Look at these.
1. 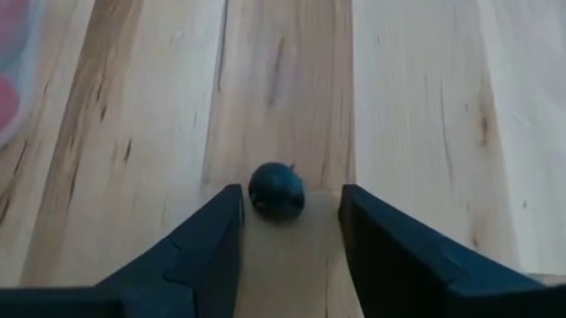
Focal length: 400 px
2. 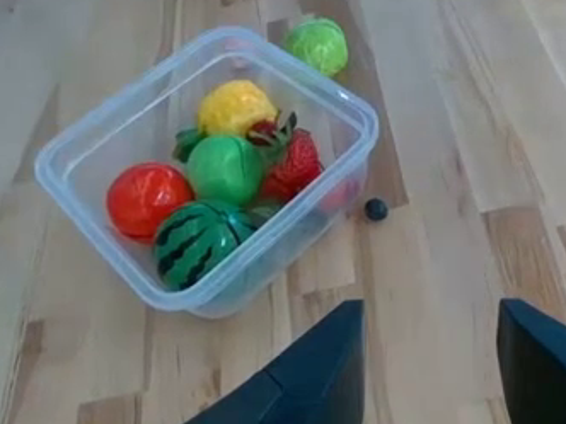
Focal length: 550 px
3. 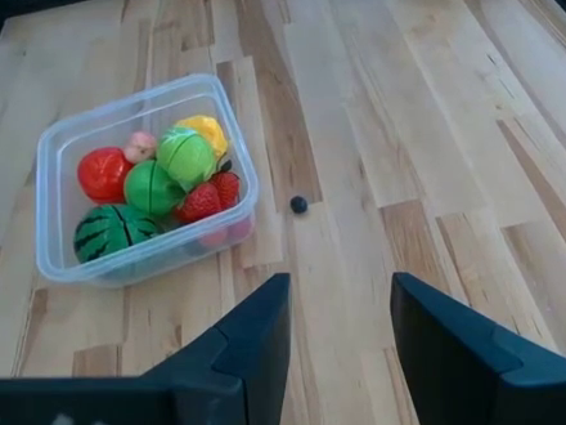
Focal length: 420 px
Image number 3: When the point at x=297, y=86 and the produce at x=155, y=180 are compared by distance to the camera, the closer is the produce at x=155, y=180.
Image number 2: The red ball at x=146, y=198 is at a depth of 37.2 centimetres.
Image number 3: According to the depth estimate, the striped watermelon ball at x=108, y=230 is 32.4 centimetres from the camera.
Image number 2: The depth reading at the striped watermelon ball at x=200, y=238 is 33.8 centimetres.
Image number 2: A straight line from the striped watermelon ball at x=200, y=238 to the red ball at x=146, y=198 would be 5.6 centimetres long.
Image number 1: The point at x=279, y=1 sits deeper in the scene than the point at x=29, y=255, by 2.0 centimetres.
